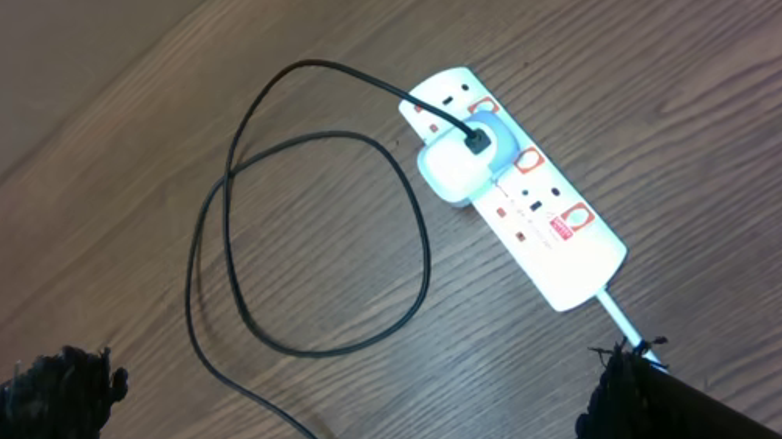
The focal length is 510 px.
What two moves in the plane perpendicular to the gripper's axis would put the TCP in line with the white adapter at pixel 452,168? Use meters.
It's 0.066 m to the right and 0.064 m down.
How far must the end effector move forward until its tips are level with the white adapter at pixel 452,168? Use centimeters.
Approximately 26.6 cm.
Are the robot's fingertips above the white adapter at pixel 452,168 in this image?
No.
